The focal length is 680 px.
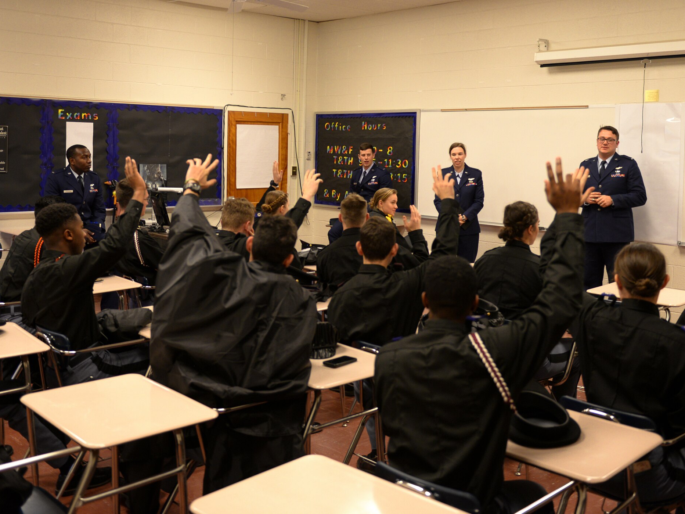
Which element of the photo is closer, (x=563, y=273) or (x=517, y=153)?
(x=563, y=273)

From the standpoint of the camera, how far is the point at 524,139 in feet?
22.7

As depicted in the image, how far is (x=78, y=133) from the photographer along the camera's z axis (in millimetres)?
7138

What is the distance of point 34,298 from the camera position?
3.20m

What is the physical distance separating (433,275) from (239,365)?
32.3 inches

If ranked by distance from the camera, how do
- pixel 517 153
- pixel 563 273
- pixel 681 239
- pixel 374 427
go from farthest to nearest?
pixel 517 153 > pixel 681 239 > pixel 374 427 > pixel 563 273

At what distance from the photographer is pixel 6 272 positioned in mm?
4014

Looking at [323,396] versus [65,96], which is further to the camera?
[65,96]

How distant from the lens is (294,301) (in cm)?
241

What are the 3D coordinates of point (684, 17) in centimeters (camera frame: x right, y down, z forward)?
(291, -203, 575)

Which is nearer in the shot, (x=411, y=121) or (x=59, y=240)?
(x=59, y=240)

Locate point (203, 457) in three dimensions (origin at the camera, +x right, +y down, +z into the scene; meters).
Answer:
(-0.52, 0.74, 2.51)

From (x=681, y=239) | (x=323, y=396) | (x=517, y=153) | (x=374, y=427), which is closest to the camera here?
(x=374, y=427)

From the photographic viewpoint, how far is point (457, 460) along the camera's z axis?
182cm

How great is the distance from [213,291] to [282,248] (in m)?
0.35

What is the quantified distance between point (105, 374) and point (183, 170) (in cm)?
519

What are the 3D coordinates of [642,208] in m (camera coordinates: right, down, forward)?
(2.71, -0.44, 6.11)

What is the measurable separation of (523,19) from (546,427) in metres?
5.81

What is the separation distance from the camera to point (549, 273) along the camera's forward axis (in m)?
1.93

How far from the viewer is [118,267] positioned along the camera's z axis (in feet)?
17.2

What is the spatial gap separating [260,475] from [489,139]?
6.08 m

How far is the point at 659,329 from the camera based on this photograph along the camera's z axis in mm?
2298

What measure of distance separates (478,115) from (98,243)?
16.9 ft
